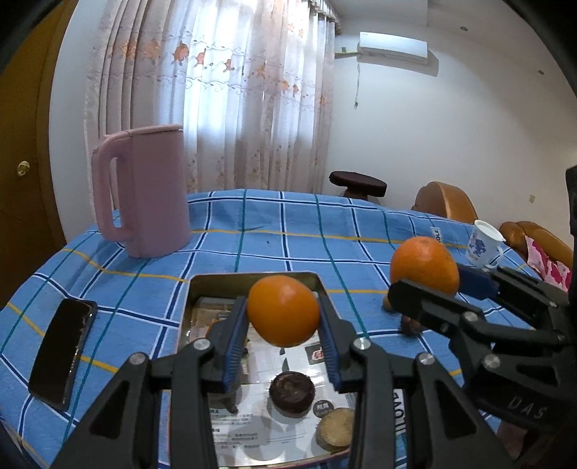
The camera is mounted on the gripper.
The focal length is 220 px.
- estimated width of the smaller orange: 3.5 centimeters.
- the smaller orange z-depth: 9.7 centimeters.
